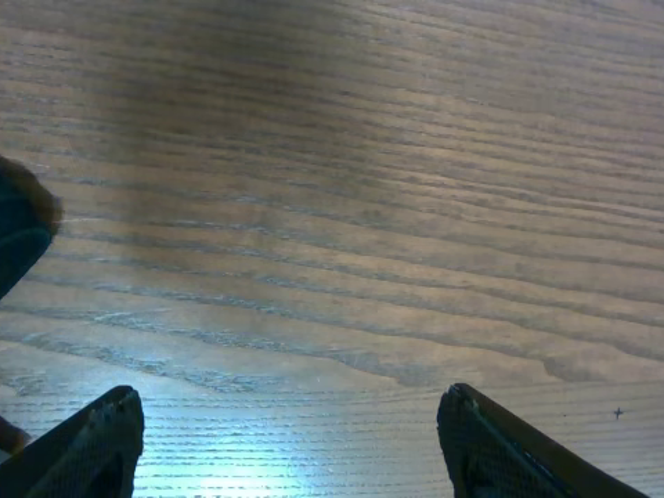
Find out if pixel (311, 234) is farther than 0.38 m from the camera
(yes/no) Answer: no
